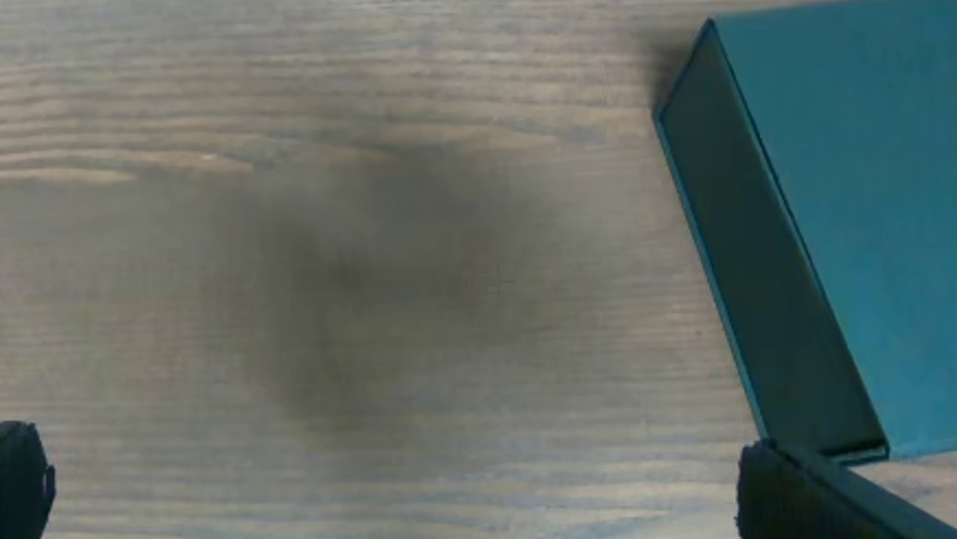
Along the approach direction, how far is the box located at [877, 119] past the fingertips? Still 7.6in.
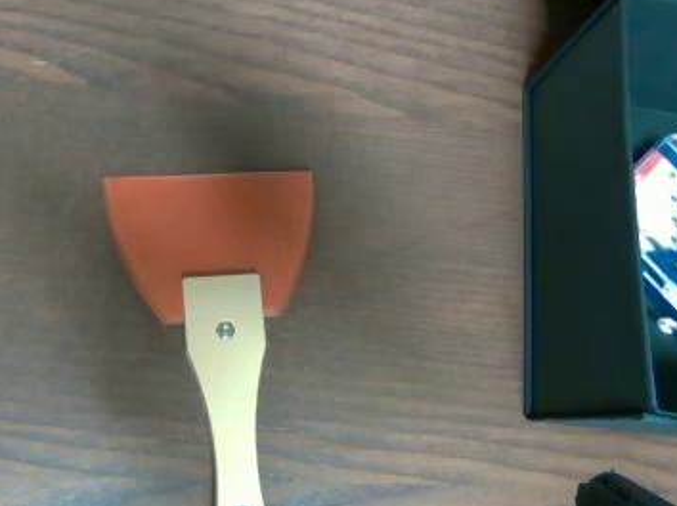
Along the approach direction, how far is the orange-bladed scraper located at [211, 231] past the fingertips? Still 7.5in.
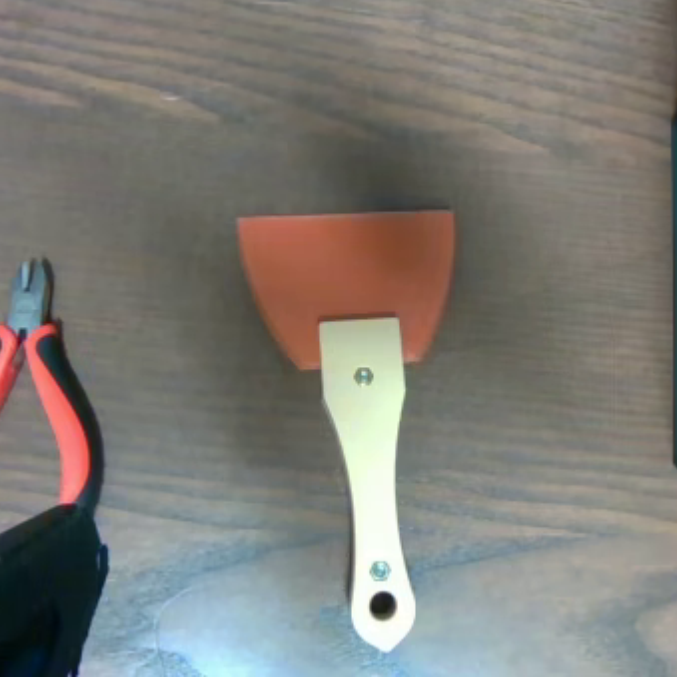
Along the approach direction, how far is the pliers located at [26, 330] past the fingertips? Still 6.2in.
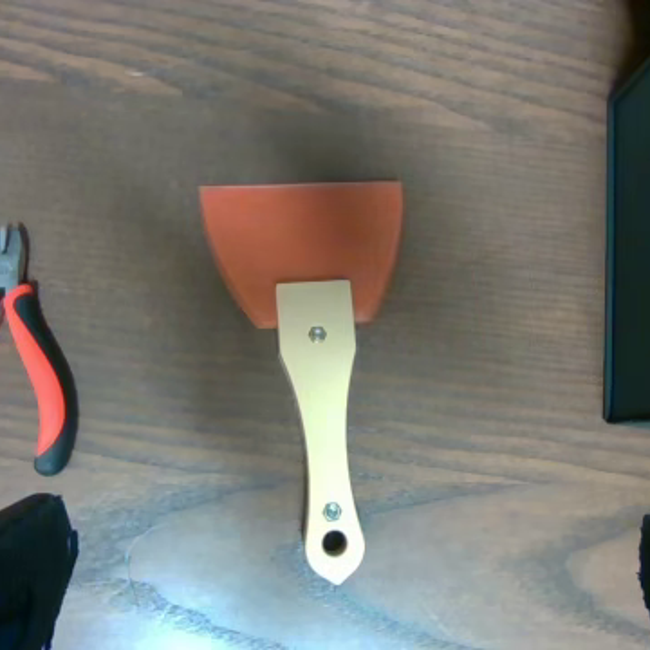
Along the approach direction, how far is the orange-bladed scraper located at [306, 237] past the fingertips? Still 7.6in.
